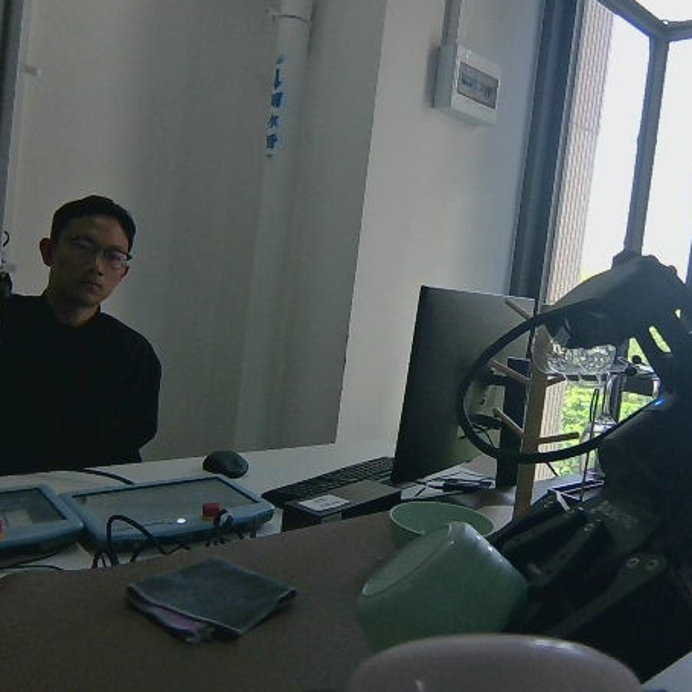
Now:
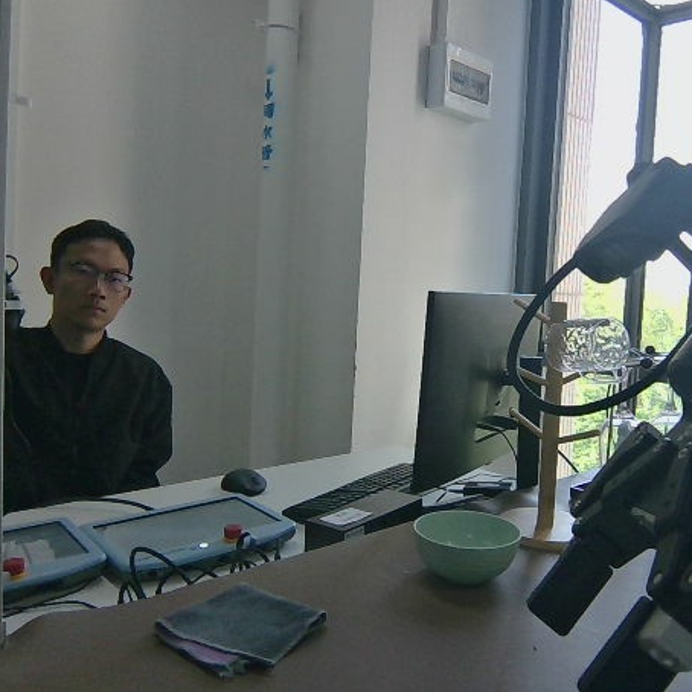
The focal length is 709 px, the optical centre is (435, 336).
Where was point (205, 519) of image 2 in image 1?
[184, 496]
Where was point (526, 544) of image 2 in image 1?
hidden
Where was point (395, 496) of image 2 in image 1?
[375, 486]
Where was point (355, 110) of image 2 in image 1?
[363, 104]
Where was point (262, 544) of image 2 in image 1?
[239, 524]
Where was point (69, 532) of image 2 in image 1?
[48, 499]
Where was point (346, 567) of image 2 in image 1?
[320, 549]
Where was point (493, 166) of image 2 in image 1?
[495, 170]
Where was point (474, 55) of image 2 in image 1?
[484, 59]
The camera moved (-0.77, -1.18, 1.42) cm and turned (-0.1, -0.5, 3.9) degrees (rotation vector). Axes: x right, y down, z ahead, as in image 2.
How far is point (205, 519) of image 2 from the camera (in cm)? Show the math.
Same point in image 1: (184, 496)
Lens distortion: small
Corrected for the turn = (184, 496) rotated by (0.1, 0.5, -3.9) degrees = (202, 511)
Parallax in y = 511 - 519 = -8 px, too small to triangulate
Estimated depth ≈ 124.7 cm
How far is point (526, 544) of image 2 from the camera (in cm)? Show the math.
Same point in image 1: hidden, so can't triangulate
Estimated depth ≈ 99.0 cm
